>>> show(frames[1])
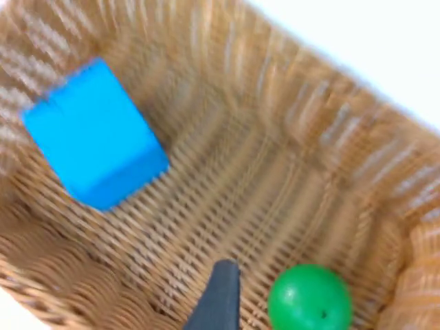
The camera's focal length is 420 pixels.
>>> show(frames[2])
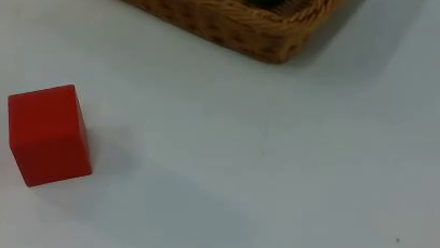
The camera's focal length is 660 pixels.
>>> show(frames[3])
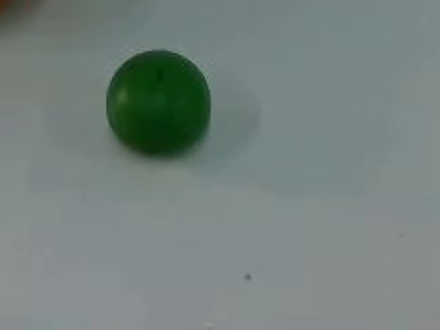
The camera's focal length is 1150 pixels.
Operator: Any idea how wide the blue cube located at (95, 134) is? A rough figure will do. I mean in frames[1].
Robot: 5 cm
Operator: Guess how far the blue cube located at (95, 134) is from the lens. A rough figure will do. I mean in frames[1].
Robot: 21 cm
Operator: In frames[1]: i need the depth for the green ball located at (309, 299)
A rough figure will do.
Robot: 22 cm
